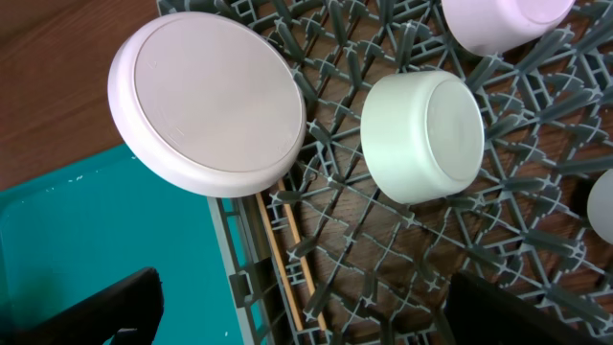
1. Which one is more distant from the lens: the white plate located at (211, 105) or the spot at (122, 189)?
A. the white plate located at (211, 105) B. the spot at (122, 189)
B
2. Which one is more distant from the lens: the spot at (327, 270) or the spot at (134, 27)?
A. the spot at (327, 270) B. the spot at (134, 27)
B
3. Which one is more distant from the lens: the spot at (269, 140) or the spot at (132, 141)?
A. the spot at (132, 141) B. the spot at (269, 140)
B
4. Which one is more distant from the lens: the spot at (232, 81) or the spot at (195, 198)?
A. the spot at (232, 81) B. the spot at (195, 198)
B
